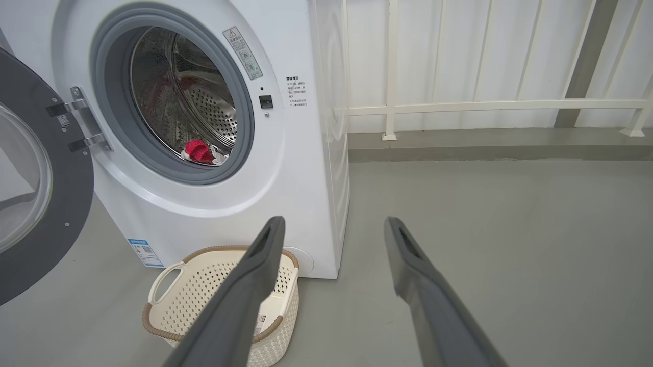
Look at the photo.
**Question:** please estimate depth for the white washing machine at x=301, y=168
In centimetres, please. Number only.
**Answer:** 49.7

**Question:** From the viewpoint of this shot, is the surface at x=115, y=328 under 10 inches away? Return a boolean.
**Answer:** False

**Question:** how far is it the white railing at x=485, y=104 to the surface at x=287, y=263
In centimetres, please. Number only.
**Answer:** 124.6

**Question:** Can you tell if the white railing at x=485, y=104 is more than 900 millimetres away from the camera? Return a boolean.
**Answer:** True

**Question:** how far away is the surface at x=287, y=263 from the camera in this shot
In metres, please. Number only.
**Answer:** 0.603

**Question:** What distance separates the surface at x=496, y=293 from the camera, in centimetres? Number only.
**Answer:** 61.4

